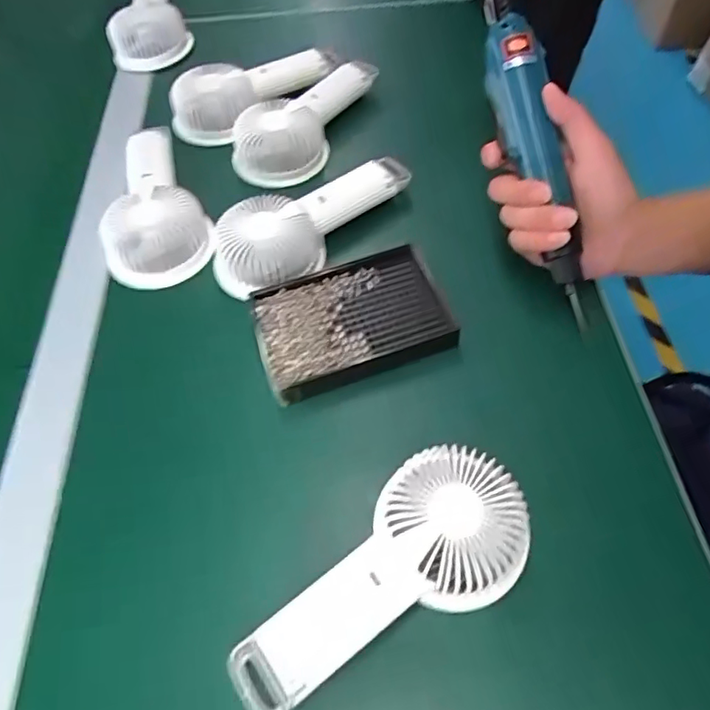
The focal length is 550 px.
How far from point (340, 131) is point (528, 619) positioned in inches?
18.00

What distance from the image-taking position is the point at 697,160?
2.20 meters

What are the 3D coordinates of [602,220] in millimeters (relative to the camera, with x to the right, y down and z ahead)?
(174, -94, 380)

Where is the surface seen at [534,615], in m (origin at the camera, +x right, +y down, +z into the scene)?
(0.128, 0.185, 0.397)

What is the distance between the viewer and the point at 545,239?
385mm

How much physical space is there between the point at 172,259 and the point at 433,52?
411mm

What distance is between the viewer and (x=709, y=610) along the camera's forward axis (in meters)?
0.36

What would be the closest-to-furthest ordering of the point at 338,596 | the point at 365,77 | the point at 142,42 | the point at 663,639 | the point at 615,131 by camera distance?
the point at 338,596
the point at 663,639
the point at 365,77
the point at 142,42
the point at 615,131

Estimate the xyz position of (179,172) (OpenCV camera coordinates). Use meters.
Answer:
(-0.179, -0.186, 0.548)

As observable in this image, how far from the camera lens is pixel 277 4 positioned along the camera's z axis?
1011mm

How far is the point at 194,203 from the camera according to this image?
0.46 metres

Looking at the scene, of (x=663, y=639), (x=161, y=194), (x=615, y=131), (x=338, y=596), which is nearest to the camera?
(x=338, y=596)

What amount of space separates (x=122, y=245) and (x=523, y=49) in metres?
0.34

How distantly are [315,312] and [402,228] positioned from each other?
0.13 meters

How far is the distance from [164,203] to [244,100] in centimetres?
18.6

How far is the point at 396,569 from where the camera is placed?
0.30 m

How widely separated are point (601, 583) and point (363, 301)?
0.860 ft

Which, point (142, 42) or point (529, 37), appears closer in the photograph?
point (529, 37)

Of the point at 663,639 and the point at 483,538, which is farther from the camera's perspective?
the point at 663,639

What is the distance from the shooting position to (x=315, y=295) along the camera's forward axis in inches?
16.52

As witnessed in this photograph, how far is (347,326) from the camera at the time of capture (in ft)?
1.33

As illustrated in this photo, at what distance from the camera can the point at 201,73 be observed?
1.709ft
